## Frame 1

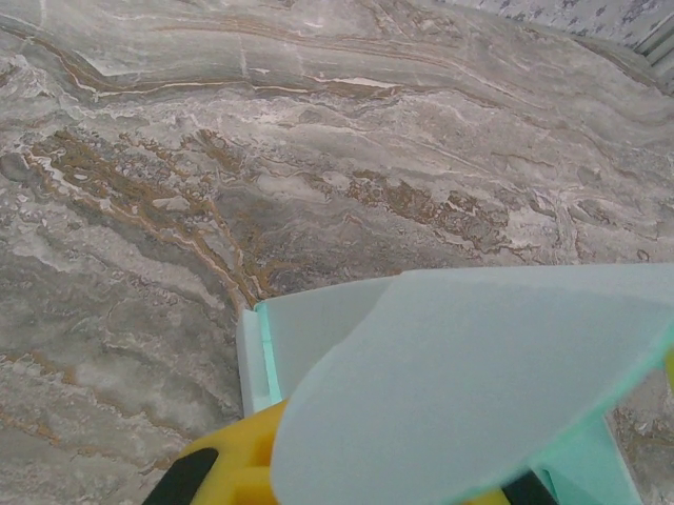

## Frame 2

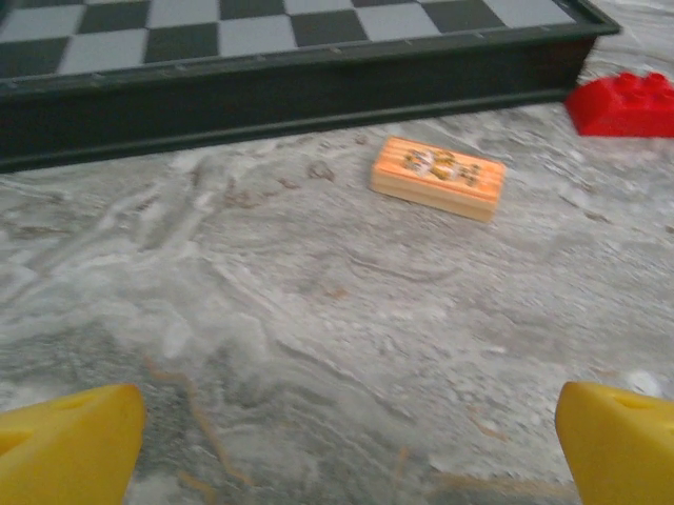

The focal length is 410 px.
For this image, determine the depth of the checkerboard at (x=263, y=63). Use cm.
Approximately 20.8cm
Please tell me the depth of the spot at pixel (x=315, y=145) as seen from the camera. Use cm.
Approximately 23.2cm
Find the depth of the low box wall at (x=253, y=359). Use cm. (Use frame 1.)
Approximately 17.4cm
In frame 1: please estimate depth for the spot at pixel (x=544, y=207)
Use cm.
Approximately 31.2cm
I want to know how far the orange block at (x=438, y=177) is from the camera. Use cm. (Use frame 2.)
Approximately 19.6cm
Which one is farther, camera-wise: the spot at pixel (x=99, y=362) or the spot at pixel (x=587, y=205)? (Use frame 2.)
The spot at pixel (x=587, y=205)
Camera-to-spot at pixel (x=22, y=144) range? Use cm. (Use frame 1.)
Approximately 18.6cm
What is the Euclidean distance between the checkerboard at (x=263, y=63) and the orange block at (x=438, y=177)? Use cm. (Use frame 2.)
Approximately 10.5cm
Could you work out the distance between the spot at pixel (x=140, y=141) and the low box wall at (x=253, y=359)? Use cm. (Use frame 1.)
Approximately 12.6cm
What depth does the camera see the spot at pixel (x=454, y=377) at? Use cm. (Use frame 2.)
Approximately 15.4cm
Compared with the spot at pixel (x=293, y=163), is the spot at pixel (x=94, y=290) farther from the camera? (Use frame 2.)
No
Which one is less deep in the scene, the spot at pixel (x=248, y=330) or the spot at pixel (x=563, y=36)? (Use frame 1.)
The spot at pixel (x=248, y=330)
